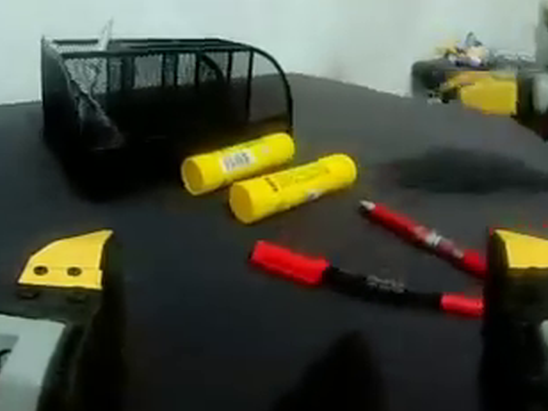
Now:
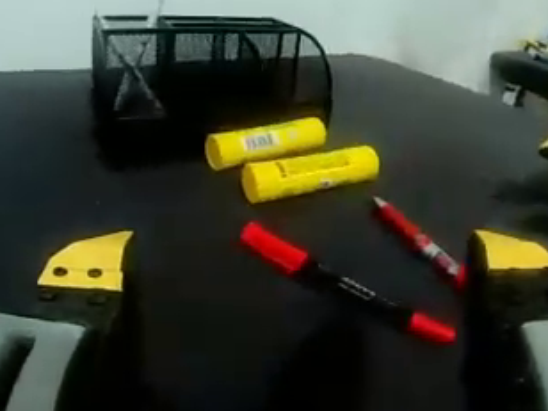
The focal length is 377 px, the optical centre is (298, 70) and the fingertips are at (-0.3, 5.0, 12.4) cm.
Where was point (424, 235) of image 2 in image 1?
[423, 227]
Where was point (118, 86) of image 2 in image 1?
[76, 114]
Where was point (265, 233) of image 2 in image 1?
[278, 250]
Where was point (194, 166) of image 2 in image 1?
[170, 192]
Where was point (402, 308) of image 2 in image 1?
[437, 294]
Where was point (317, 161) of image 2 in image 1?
[300, 173]
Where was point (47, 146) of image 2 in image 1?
[9, 186]
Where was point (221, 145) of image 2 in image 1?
[201, 167]
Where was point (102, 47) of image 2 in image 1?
[59, 71]
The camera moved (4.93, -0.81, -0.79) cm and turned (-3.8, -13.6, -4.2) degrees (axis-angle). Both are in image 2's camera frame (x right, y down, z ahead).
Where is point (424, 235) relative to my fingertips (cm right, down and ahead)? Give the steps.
Same point in image 1: (423, 227)
Lens distortion: large, but it mostly cancels out here
With the camera's turn undone = (423, 227) rotated by (3.8, 13.6, 4.2) degrees = (515, 227)
Parallax in x = 515 - 424 = 91 px
Pixels from centre = 515 - 298 = 217 px
Depth = (focal length · move right - pixels from centre · move ahead) / parallax = (377 · 4.93 - 217 · (-0.79)) / 91 = (1858.61 - (-171.43)) / 91 = 2030.04 / 91 = 22.3 cm
Right of the camera ≈ 8.3 cm
Down from the camera ≈ 11.0 cm
From the fingertips = (right, down, depth) - fingertips = (8.3, 11.0, 22.3) - (-0.3, 5.0, 12.4) = (8.6, 6.0, 9.9) cm
Between the fingers? no
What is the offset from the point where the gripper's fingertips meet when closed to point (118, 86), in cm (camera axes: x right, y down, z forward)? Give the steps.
Same point in image 1: (76, 114)
Lens distortion: too large to triangulate
Depth ≈ 31.8 cm
Right of the camera ≈ -16.6 cm
Down from the camera ≈ 1.5 cm
From the fingertips = (right, down, depth) - fingertips = (-16.6, 1.5, 31.8) - (-0.3, 5.0, 12.4) = (-16.3, -3.5, 19.4) cm
Between the fingers? no
